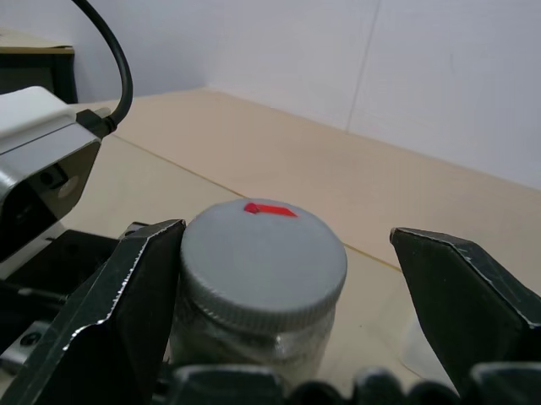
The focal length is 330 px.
Tell me the distance from the viewpoint to the grey lid at (263,254).
A) 39.0 cm
B) 18.2 cm
C) 8.5 cm
D) 83.6 cm
Answer: C)
Tell me the distance from the viewpoint to the point at (184,293).
A) 8.2 cm
B) 2.2 cm
C) 4.2 cm
Answer: A)
Tell me the distance from the viewpoint to the point at (312,293).
A) 8.0 cm
B) 29.3 cm
C) 15.3 cm
D) 56.1 cm
Answer: A)
Tell me the distance from the viewpoint to the point at (94,245).
A) 14.4 cm
B) 7.7 cm
Answer: A)
Tell me the distance from the viewpoint to the point at (231,229).
A) 9.2 cm
B) 3.7 cm
C) 5.9 cm
D) 14.4 cm
Answer: A)
